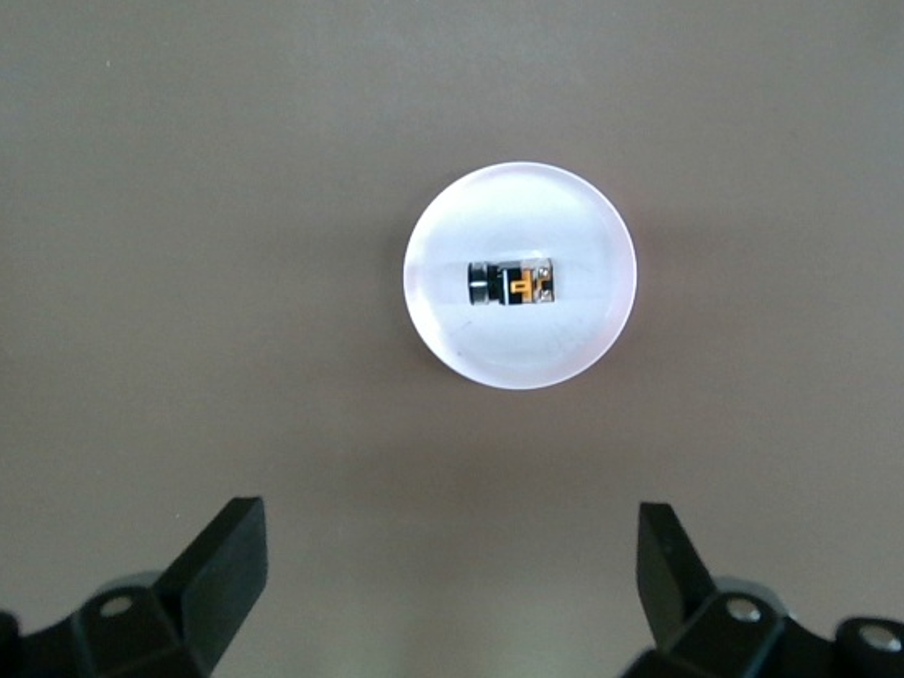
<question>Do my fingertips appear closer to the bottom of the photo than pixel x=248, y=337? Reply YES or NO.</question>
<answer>YES.</answer>
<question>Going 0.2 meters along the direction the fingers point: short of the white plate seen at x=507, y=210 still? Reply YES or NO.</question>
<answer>YES</answer>
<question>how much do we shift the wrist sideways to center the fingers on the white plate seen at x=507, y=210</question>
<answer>Roughly 0.8 inches right.</answer>
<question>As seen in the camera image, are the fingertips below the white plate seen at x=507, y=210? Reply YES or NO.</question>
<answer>YES.</answer>
